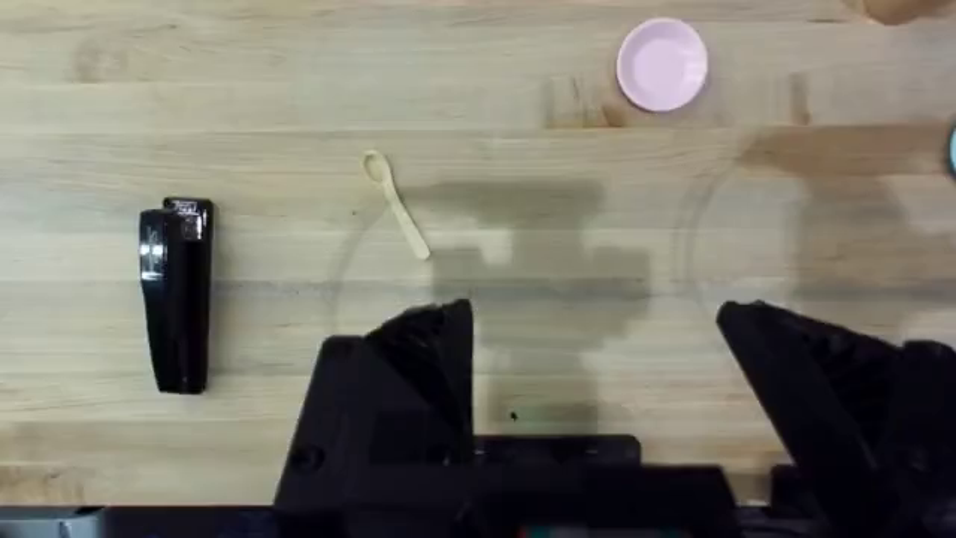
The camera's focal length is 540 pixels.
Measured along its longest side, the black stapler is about 17.6 cm.
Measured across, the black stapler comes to 5.4 cm.
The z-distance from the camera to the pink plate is 48.1 cm.
